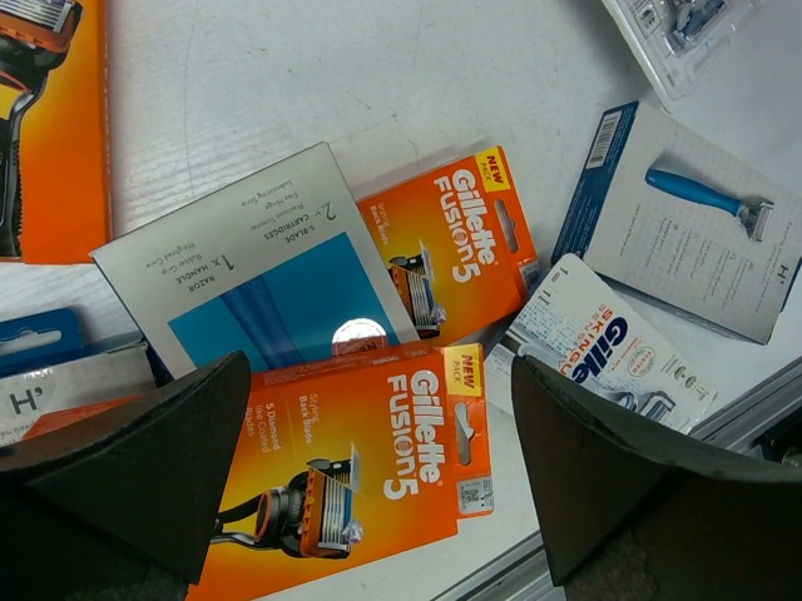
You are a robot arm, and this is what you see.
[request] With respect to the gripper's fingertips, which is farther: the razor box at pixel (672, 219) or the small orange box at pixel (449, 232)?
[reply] razor box
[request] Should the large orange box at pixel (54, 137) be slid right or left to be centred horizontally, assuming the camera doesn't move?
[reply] right
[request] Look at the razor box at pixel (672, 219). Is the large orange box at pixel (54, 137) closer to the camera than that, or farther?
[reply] closer
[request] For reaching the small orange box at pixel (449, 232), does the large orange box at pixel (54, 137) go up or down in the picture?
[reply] down
